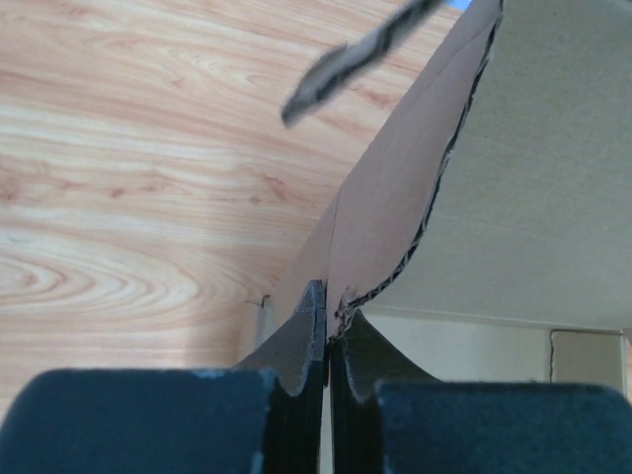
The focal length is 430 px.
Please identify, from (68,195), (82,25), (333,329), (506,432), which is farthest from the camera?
(82,25)

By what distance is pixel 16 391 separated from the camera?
0.26 metres

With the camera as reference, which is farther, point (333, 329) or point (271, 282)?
point (271, 282)

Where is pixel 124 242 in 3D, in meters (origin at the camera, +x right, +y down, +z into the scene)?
(-0.131, 0.004, 0.297)

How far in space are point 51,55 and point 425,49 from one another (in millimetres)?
321

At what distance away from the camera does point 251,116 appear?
34.8 cm

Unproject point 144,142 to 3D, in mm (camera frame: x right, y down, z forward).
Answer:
(-126, -69, 319)

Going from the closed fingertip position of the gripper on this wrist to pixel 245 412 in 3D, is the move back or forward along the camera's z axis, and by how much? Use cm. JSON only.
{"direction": "back", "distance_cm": 11.7}

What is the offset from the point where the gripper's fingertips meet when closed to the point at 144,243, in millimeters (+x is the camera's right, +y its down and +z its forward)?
(-123, -14, 151)

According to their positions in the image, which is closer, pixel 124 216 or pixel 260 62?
pixel 124 216

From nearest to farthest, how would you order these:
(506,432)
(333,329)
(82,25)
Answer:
(506,432), (333,329), (82,25)

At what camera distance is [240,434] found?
0.03 metres

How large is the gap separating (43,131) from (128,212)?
0.08 m

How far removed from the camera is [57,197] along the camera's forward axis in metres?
0.29

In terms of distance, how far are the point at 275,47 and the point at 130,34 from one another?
0.375 ft

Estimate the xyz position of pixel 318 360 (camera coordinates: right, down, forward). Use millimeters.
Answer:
(1, 24, 83)

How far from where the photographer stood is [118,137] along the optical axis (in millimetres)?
315

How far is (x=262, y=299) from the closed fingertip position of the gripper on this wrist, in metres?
0.17

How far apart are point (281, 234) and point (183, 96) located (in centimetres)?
13.3

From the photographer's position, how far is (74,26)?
1.076ft

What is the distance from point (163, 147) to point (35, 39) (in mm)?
120

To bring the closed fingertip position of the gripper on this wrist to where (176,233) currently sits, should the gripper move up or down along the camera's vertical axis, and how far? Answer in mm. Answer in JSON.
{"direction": "up", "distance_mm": 21}

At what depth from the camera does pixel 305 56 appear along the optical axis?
1.235ft

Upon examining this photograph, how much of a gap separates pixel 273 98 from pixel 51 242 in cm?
19.6

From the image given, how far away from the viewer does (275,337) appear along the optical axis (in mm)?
96

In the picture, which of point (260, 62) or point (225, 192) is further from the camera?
point (260, 62)

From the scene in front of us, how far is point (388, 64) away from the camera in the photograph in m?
0.40
